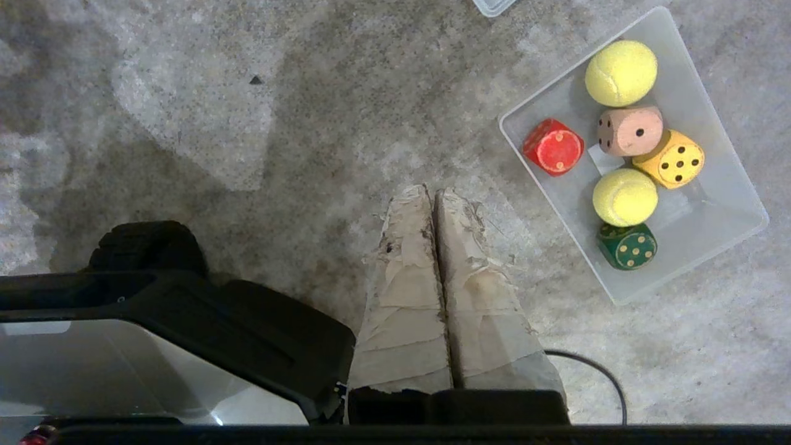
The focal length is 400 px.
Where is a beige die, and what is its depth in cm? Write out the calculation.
Position in the image: (630, 130)
Opposite edges: (628, 108), (633, 156)
Span in the image = √((633 − 628)² + (156 − 108)²) = 48 px
Real span ≈ 5.0 cm
Depth = focal length × real span / span in the image = 400 × 5.0 / 48 = 41.7 cm
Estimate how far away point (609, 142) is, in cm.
42.9
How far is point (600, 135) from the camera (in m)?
0.443
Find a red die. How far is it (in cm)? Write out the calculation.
Position in the image: (553, 147)
Opposite edges: (531, 131), (575, 164)
Span in the image = √((575 − 531)² + (164 − 131)²) = 55 px
Real span ≈ 5.9 cm
Depth = focal length × real span / span in the image = 400 × 5.9 / 55 = 42.9 cm
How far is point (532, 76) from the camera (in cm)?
44.4
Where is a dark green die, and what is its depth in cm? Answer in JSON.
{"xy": [627, 246], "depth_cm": 45.9}
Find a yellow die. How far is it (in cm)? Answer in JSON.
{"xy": [675, 158], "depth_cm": 42.0}
